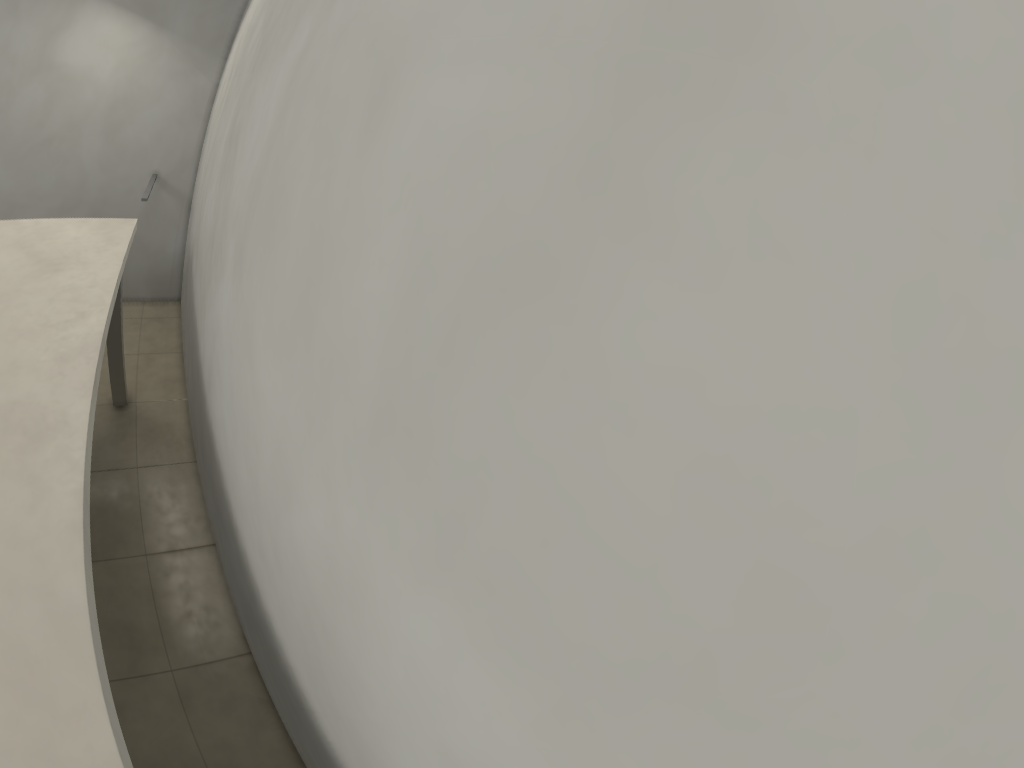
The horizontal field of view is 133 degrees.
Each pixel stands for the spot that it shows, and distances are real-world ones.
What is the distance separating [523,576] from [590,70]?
0.547 feet

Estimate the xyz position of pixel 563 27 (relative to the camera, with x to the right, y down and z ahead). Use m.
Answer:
(0.018, -0.121, 0.116)

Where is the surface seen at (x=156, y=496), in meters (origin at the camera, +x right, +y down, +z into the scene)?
(-1.246, 0.394, 1.165)

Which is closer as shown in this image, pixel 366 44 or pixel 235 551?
pixel 366 44

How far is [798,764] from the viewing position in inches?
2.76

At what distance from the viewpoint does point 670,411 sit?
103mm

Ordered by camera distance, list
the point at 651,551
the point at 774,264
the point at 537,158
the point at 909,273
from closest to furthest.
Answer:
1. the point at 909,273
2. the point at 774,264
3. the point at 651,551
4. the point at 537,158

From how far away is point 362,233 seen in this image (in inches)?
8.51

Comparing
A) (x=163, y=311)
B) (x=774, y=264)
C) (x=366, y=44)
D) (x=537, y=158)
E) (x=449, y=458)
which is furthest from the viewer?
(x=163, y=311)

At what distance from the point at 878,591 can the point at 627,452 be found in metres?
0.073

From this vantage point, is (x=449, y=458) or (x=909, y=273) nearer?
(x=909, y=273)

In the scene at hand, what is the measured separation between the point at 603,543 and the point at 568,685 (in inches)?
2.41

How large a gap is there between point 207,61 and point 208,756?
2.868m

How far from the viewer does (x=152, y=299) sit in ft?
6.689

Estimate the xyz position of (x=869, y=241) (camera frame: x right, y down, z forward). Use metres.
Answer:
(0.073, -0.029, 0.066)

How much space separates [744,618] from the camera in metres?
0.088

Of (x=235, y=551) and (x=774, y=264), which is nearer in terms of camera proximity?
(x=774, y=264)

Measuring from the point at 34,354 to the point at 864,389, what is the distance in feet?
3.566

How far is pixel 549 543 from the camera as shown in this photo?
133 millimetres

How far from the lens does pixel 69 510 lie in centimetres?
36.0

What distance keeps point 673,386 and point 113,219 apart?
1.875m

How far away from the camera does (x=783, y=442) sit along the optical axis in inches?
3.27

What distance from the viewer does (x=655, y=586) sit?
10.6cm
